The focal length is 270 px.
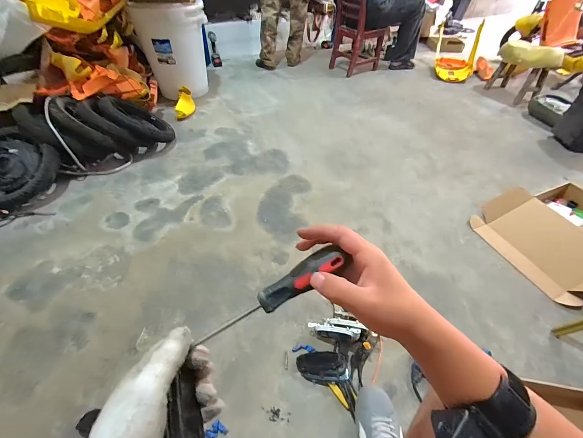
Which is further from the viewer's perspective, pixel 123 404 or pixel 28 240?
pixel 28 240

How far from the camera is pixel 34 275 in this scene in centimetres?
98.1

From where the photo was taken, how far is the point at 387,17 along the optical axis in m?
2.087

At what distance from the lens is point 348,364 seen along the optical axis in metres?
0.790

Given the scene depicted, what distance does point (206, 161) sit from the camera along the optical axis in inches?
55.74

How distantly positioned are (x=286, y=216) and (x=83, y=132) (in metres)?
1.059

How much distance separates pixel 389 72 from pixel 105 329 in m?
2.656

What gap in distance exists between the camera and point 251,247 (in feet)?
3.503

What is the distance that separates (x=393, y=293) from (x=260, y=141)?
56.65 inches

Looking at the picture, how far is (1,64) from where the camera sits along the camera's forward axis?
1153 mm

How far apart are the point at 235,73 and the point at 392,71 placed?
1373 mm

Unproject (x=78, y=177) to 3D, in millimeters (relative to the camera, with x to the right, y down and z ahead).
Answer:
(-1044, -201, 1318)

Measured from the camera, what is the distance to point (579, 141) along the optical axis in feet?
4.971

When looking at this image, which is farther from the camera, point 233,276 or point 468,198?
point 468,198

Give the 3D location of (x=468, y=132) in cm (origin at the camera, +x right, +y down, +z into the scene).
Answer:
(105.5, -51.7, 160.0)

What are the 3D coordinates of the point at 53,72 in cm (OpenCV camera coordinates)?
(-118.4, -72.8, 133.6)

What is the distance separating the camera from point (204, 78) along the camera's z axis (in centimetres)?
191.8

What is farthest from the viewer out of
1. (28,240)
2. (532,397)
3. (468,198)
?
(468,198)

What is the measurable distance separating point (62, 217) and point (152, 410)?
4.256 feet

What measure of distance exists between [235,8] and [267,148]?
1.558m

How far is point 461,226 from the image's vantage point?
1.163m

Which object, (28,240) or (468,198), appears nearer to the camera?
(28,240)

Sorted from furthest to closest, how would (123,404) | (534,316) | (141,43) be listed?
(141,43)
(534,316)
(123,404)
